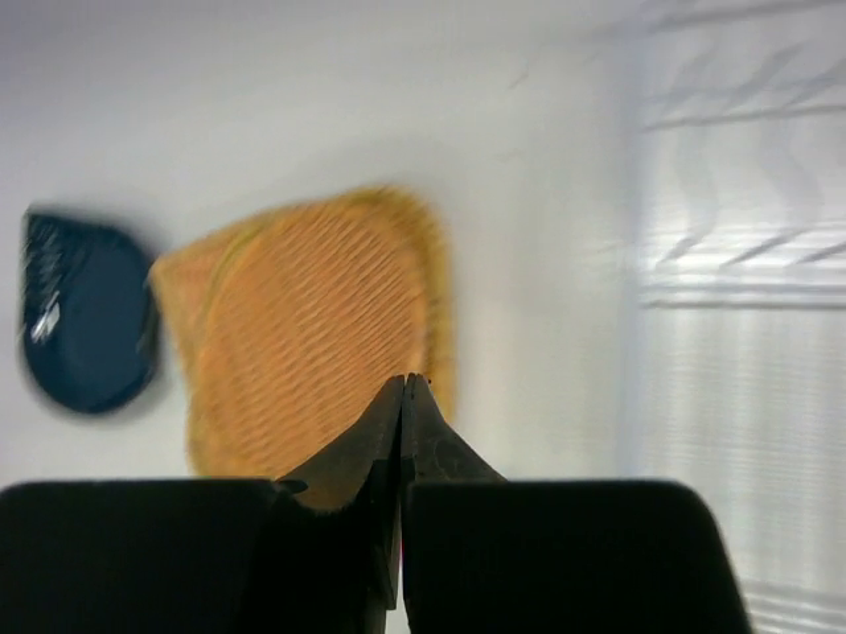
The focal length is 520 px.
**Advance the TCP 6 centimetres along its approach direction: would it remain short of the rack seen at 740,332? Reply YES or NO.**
YES.

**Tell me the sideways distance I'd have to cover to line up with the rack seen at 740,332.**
Right: 18.2 centimetres.

